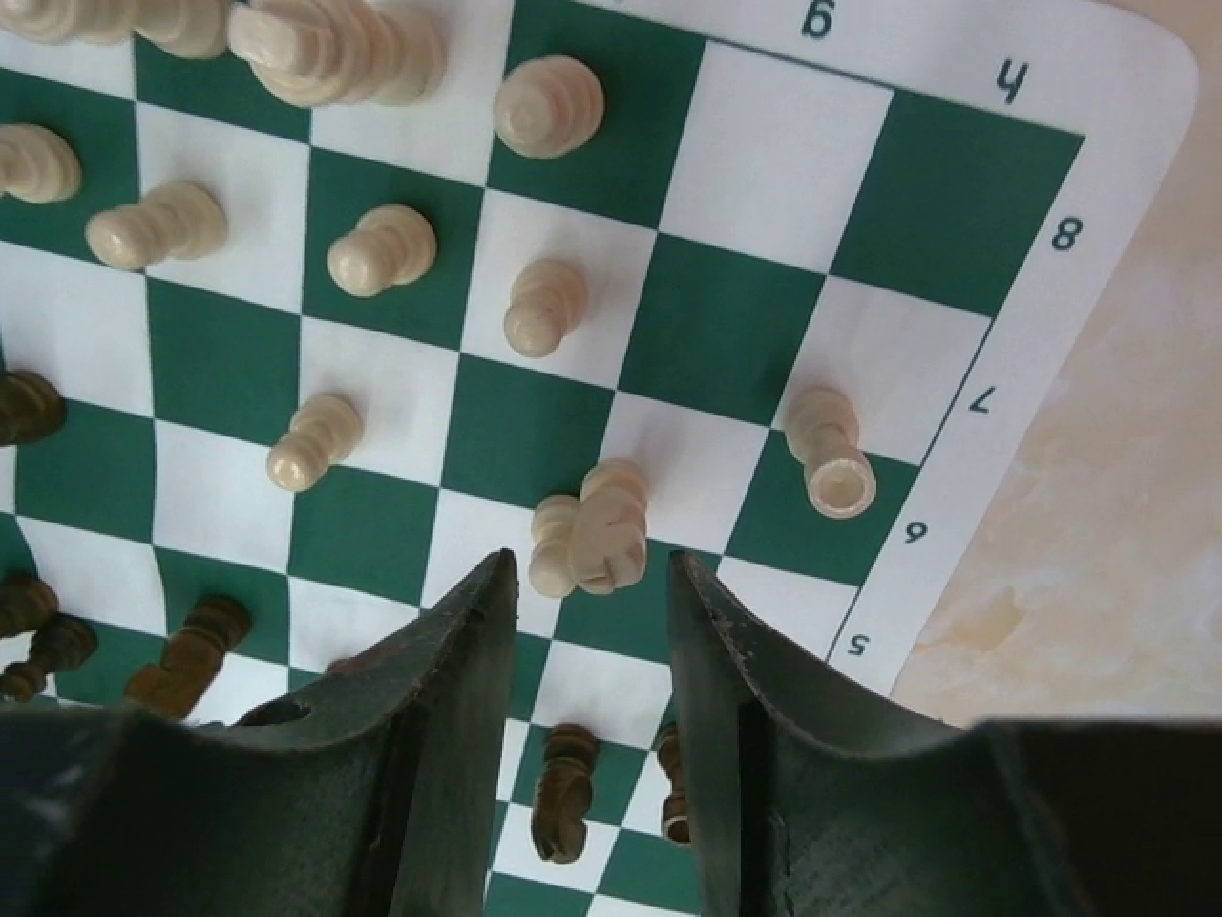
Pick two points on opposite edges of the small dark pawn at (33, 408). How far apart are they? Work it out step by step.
Actual span ≈ 1.7 cm
Edge pixels: (33, 373), (33, 442)
Span in the image = 442 - 373 = 69 px
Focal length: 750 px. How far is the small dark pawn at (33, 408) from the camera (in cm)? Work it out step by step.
Depth = focal length * actual span / span in the image = 750 * 1.7 / 69 = 18.5 cm
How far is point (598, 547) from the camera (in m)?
0.158
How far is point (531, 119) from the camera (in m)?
0.112
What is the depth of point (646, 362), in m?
0.170
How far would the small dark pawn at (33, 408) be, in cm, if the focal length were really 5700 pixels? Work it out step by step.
Depth = focal length * actual span / span in the image = 5700 * 1.7 / 69 = 140.4 cm
